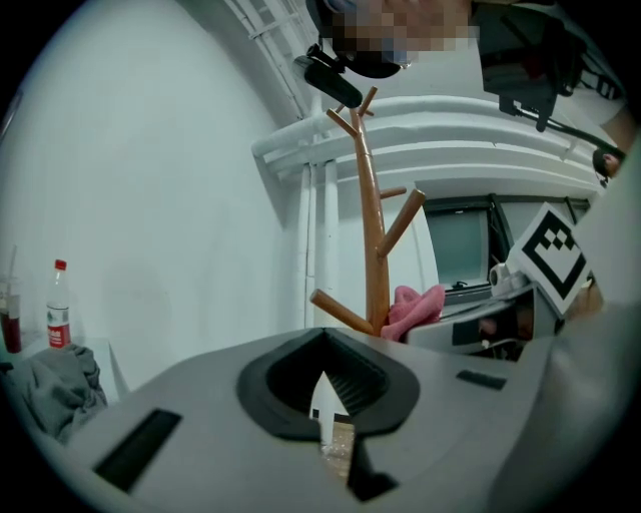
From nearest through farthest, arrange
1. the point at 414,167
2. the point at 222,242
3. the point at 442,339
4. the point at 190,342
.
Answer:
the point at 442,339, the point at 190,342, the point at 222,242, the point at 414,167

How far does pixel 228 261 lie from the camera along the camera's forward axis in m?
0.676

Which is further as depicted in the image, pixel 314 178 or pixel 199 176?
pixel 314 178

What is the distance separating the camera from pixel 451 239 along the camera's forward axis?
969 millimetres

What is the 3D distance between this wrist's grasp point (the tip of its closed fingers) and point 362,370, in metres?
0.044

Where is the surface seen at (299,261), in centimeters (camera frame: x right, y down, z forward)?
(-11.9, 1.8, 81.7)

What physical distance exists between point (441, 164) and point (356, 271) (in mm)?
992

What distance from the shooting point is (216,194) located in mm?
604

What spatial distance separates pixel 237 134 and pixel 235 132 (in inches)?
0.69

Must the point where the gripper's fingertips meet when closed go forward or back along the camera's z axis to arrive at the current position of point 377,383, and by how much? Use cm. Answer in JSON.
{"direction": "back", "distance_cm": 5.2}

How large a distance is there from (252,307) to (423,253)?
1027 mm

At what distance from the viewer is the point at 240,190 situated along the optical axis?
74.7 centimetres

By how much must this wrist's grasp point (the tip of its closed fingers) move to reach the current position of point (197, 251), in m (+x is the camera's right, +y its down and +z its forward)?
(-0.519, -0.077, 0.412)

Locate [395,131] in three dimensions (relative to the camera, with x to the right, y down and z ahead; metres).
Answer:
(0.428, -0.738, 0.682)

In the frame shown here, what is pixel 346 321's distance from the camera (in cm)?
15.1

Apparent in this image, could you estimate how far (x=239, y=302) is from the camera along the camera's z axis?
71.8 cm

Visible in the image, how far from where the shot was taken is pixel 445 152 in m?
0.729

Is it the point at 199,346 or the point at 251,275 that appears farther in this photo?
the point at 251,275

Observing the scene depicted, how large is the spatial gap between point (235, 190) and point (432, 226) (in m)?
1.377

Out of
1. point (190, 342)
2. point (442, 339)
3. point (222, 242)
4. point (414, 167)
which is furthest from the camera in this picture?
point (414, 167)

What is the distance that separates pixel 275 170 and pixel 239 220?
0.538m

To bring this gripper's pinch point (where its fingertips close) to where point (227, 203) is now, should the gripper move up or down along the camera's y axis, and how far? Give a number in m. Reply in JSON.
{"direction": "up", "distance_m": 0.326}

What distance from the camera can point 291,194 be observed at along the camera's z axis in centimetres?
114.8

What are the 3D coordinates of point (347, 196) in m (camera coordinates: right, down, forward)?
(0.182, -0.440, 1.041)

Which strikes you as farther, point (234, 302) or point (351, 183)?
point (351, 183)

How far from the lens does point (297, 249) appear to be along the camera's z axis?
0.830 m

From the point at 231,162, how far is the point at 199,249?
50.3cm
